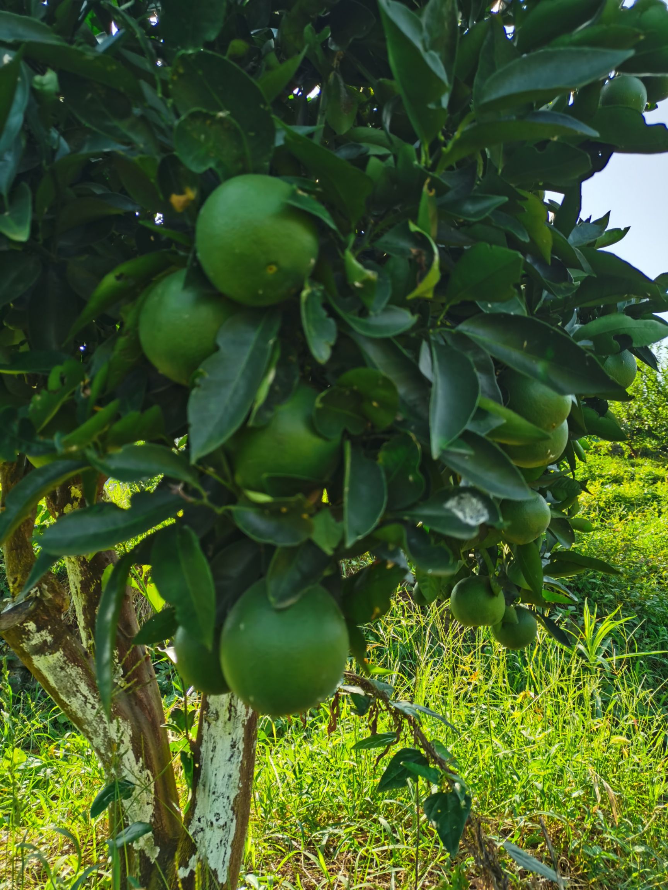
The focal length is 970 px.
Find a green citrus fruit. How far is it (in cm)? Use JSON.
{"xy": [284, 651], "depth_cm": 51.1}
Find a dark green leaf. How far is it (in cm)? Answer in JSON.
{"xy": [539, 353], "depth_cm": 57.4}
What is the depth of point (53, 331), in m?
0.621
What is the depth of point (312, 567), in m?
0.518
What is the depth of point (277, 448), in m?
0.508
